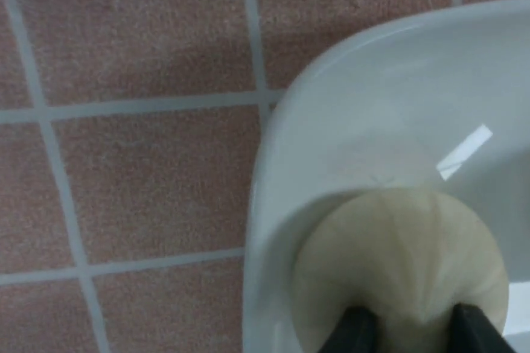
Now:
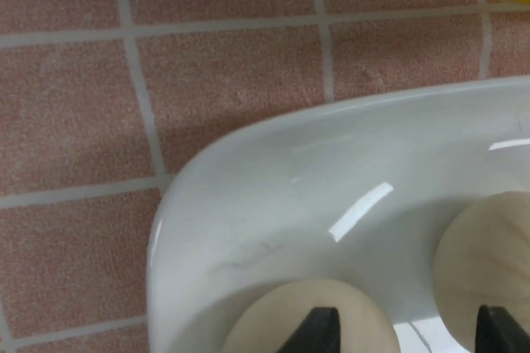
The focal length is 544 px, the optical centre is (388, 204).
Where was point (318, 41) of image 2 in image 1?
out of view
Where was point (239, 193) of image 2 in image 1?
[353, 112]
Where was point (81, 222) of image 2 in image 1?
[170, 138]
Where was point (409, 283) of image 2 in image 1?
[525, 238]
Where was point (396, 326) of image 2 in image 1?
[505, 285]
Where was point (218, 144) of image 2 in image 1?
[342, 43]
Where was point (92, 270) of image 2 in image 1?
[178, 194]
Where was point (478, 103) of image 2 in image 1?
out of view
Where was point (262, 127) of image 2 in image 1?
[392, 28]
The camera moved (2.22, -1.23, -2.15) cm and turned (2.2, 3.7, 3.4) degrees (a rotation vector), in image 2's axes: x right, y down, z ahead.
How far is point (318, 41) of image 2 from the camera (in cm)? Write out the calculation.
Match in image 1: out of view, so can't triangulate
Depth ~ 15.0 cm
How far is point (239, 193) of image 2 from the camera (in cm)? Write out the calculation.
Match in image 1: (353, 112)
Lens distortion: small
With the camera's turn undone = (353, 112) rotated by (-2.2, -3.7, -3.4) degrees = (313, 136)
Parallax in x = 313 - 239 = 74 px
Pixels from centre = 313 - 388 = -75 px
Depth = (focal length * move right - pixels from centre * move ahead) / parallax = (544 * 2.22 - (-75) * (-2.15)) / 74 = (1207.68 - 161.25) / 74 = 1046.43 / 74 = 14.1 cm
